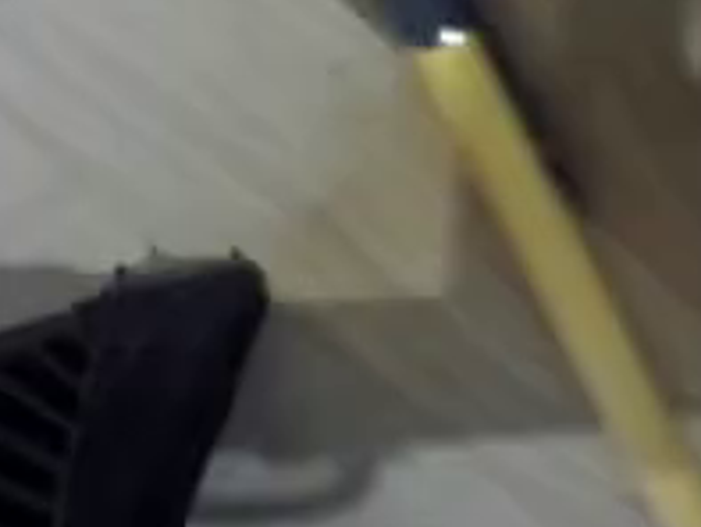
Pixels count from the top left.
Q1. If I'm looking through this camera, how far away is the point at (620, 332)? Measure in m. Leave out the unit.
A1. 0.191

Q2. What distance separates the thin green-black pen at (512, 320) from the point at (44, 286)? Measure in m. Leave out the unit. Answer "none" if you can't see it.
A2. none

Q3. Along the viewing direction, how far away is the yellow pen at (553, 308)? Measure in m. Leave out the unit. Answer "none" if you can't see it.
A3. 0.190

